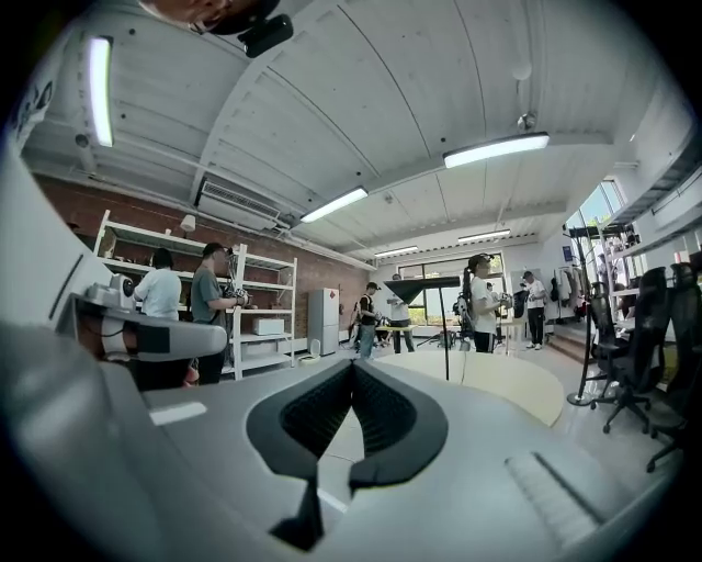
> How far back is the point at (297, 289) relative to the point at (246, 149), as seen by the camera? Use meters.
2.01m
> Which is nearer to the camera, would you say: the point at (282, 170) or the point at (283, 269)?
The point at (282, 170)
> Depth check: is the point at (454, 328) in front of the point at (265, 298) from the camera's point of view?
No
